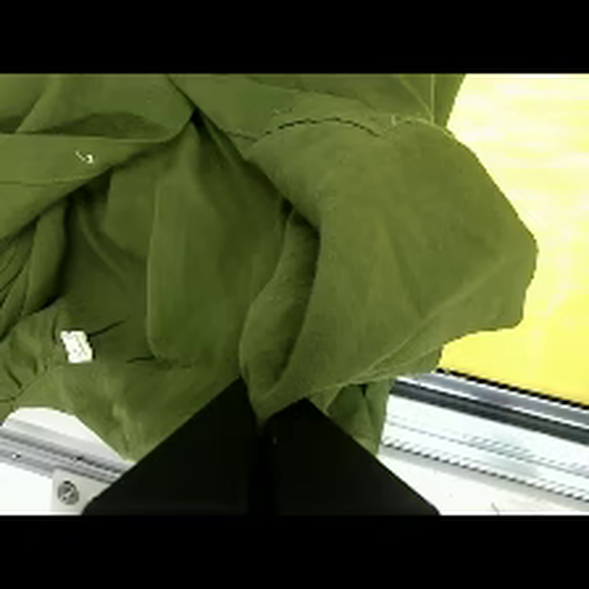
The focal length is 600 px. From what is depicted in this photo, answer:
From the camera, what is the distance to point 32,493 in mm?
545

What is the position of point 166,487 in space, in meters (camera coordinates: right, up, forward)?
(-0.015, -0.028, 0.104)

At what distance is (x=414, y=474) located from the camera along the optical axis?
444 mm

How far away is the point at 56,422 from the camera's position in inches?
20.26

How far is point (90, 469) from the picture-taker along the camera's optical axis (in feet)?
1.699

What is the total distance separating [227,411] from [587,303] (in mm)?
325

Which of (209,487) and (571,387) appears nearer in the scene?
(209,487)

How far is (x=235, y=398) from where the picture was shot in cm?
14.0

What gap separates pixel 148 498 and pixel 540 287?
347mm

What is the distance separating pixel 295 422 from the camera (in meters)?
0.124

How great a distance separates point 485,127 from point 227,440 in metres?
0.314

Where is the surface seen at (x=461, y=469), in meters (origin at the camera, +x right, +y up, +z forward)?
(0.148, -0.103, 0.436)

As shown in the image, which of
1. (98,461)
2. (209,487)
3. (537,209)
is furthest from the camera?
(98,461)

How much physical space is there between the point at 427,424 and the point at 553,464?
8.7 cm

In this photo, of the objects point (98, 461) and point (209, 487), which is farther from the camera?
point (98, 461)

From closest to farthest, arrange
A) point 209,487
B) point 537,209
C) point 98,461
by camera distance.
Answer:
point 209,487
point 537,209
point 98,461

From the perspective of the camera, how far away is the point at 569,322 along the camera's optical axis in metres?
0.383

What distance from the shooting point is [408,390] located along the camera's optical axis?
0.427m

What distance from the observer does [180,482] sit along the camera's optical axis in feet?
0.344

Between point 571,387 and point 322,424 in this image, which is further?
point 571,387

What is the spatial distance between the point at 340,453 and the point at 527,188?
315 millimetres

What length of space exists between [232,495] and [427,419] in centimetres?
34.4

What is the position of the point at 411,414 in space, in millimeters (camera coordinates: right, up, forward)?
(111, -63, 431)
